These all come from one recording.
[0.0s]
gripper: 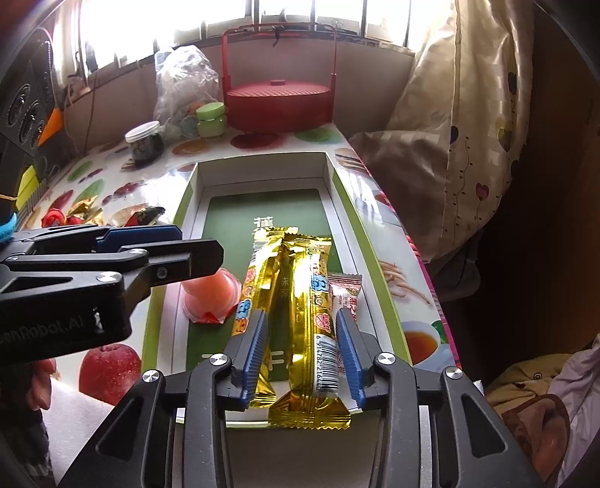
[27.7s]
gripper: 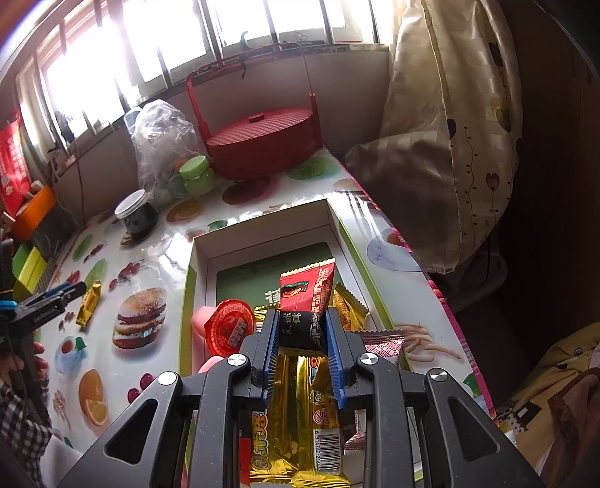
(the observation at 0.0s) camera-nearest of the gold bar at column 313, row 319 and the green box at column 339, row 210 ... the gold bar
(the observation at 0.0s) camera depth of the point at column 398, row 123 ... 523 mm
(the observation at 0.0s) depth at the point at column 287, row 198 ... 238 mm
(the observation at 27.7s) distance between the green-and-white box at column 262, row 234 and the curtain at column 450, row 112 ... 449 mm
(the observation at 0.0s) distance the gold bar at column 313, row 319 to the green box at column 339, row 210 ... 127 mm
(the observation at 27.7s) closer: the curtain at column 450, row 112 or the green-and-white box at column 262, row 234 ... the green-and-white box
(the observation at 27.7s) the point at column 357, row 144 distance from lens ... 574 mm
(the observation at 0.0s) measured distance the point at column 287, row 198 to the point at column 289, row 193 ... 10 mm
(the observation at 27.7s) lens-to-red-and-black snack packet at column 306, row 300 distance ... 122 mm
